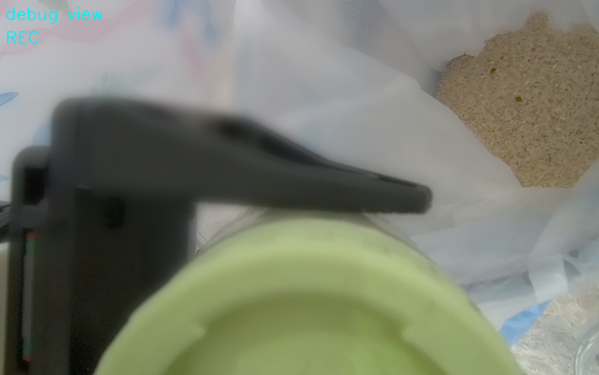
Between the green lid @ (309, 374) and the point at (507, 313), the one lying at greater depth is the point at (507, 313).
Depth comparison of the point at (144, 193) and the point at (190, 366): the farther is the point at (144, 193).
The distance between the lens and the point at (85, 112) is ninety millimetres.
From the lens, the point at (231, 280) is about sixty millimetres away.
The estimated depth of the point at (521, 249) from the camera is one hundred fifty-four millimetres.
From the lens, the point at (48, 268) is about ninety-seven millimetres away.
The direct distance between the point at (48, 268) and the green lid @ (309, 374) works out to seventy millimetres.
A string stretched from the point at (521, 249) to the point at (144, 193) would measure one hundred forty millimetres.
